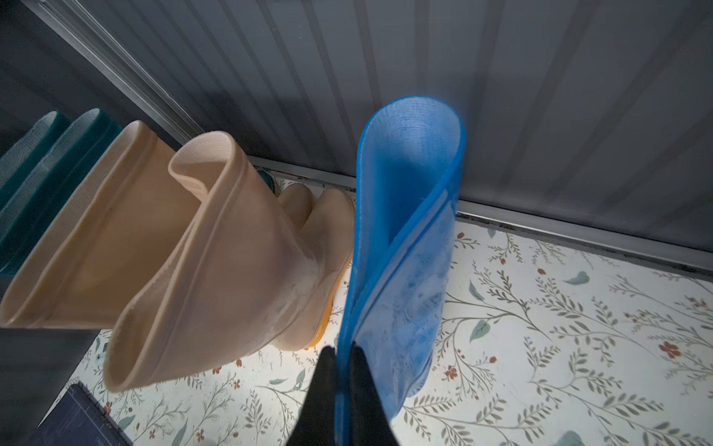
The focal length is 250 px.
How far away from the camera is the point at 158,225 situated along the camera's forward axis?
238 millimetres

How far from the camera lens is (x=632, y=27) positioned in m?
0.170

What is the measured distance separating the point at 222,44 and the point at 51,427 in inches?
24.85

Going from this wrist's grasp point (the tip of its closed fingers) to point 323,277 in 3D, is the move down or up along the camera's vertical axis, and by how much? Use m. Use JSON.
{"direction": "down", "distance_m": 0.022}

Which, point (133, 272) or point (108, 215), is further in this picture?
point (133, 272)

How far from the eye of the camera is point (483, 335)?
0.312 metres

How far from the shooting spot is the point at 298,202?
423 millimetres

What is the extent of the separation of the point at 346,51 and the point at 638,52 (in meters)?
0.236

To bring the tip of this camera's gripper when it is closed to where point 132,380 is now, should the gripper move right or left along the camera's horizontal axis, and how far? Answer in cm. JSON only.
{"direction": "left", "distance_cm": 10.5}

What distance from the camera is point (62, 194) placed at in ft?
0.782

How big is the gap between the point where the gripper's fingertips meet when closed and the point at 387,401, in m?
0.059

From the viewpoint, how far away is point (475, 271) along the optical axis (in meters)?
0.345

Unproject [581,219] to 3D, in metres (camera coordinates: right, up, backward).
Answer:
(0.321, 0.000, -0.338)

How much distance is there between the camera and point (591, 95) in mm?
213

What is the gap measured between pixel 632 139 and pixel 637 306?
18.2cm

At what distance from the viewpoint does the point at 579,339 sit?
286 millimetres

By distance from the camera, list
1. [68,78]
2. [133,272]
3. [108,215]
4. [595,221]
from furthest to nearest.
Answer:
1. [68,78]
2. [595,221]
3. [133,272]
4. [108,215]

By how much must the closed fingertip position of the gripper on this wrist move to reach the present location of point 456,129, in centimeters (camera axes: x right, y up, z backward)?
(4.6, 8.5, -0.9)

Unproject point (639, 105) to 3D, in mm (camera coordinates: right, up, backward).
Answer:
(244, 87, -206)

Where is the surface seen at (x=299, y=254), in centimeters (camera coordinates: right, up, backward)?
(-4.8, -3.5, -26.4)

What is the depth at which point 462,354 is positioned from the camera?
310mm

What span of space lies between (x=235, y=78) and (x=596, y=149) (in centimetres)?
46.3

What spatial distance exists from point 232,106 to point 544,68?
455mm

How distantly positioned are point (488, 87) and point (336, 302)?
31.3 centimetres

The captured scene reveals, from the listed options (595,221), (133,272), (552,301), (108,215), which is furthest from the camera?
(595,221)

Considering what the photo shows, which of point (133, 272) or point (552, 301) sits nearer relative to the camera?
point (133, 272)

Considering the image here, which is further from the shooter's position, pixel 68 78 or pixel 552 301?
pixel 68 78
